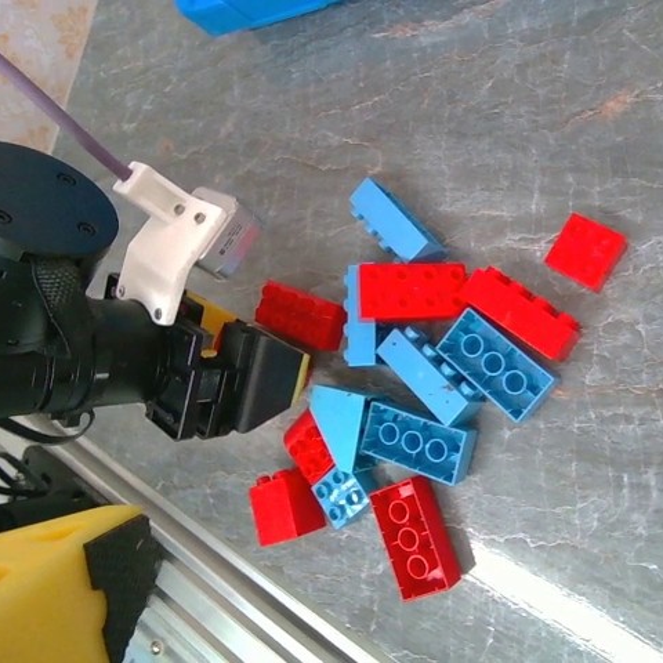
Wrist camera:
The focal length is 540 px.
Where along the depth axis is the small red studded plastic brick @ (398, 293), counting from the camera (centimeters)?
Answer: About 31.3 cm from the camera.
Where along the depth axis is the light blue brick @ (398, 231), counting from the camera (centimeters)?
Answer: About 32.6 cm from the camera.
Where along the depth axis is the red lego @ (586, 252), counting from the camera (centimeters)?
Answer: About 28.8 cm from the camera.
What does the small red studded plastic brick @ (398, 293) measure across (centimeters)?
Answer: It's about 3.3 cm across.
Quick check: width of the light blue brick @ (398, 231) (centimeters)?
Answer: I'd say 2.5 cm.
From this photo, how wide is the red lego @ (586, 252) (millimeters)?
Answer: Around 33 mm, I'd say.
